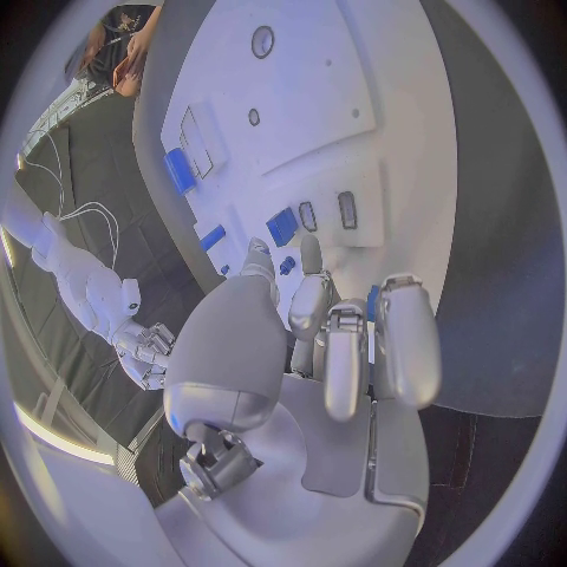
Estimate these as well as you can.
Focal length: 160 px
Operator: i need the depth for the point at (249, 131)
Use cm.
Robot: ~11.6 cm.
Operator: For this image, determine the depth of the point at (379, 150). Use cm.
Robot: ~7.8 cm.
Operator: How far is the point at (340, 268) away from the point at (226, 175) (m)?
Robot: ~0.162 m.
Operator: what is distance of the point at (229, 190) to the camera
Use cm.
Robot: ~18.5 cm.
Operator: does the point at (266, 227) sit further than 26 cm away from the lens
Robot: No.
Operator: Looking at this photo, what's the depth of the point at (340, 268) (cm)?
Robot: ~15.8 cm.
